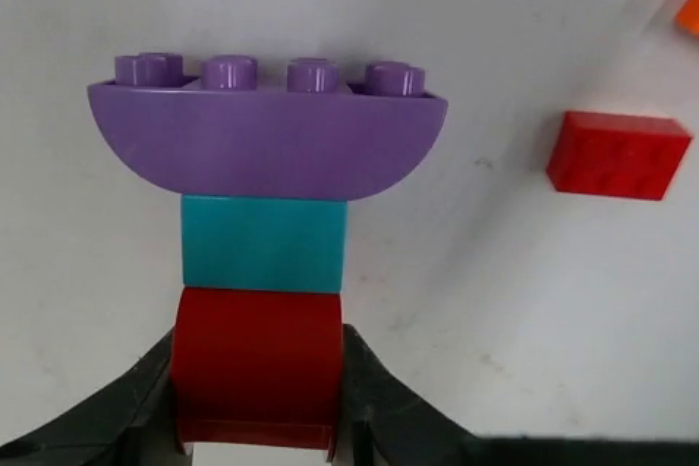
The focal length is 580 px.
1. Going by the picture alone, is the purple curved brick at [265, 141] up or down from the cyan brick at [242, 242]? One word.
up
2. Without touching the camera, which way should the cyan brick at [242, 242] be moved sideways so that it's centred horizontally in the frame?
right
